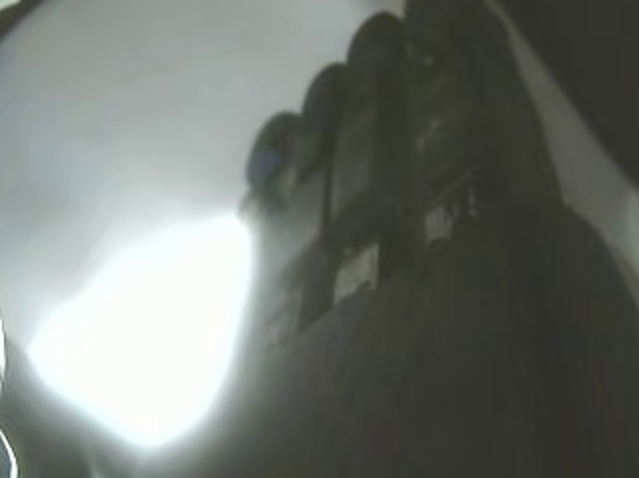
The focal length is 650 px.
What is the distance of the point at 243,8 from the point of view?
1.363ft

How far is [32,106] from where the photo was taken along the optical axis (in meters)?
0.50

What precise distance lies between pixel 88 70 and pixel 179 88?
0.07 metres

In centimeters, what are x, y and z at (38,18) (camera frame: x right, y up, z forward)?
(-20.5, 16.1, 46.2)

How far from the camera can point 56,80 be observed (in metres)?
0.48

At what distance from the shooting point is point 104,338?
61.1 centimetres

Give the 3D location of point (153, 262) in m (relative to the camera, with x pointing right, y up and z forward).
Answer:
(-0.140, -0.020, 0.543)

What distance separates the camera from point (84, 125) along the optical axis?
0.49m

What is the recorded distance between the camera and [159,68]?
1.488 feet

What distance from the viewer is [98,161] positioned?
506mm

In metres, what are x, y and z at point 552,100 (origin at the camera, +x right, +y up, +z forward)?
(0.195, 0.117, 0.558)

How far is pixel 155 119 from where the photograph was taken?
1.555 feet

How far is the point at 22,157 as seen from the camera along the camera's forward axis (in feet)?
1.73

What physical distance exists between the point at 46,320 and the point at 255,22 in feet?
1.22
